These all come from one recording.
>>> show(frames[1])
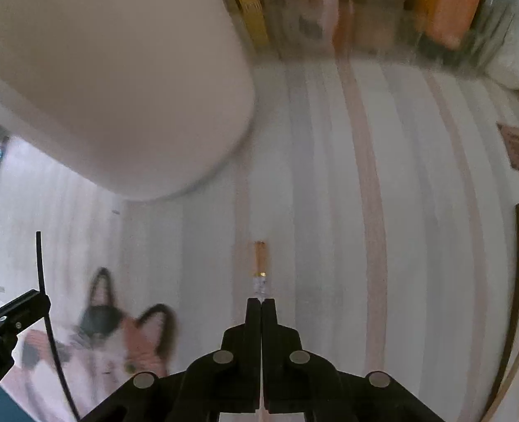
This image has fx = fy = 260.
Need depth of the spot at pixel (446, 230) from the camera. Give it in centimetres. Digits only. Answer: 12.6
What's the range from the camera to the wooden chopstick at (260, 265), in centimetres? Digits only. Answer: 13.9
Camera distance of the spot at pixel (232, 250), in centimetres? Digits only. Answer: 14.6
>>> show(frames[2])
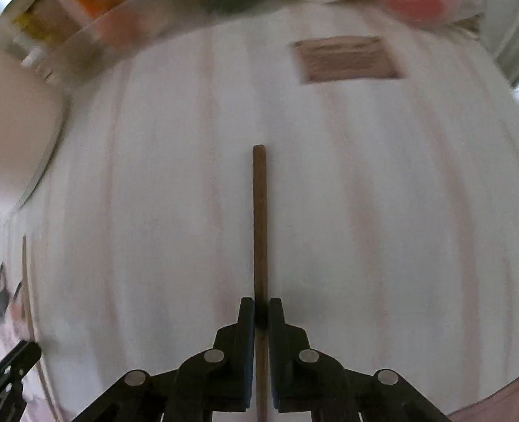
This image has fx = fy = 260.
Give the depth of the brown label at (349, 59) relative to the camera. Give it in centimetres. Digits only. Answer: 15.4
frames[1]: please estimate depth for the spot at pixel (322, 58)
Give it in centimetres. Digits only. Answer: 17.3
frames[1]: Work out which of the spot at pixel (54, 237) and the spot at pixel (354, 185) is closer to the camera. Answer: spot at pixel (354, 185)
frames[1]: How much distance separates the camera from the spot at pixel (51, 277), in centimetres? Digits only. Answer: 17.2
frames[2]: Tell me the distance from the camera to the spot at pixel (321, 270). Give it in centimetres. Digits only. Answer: 12.9
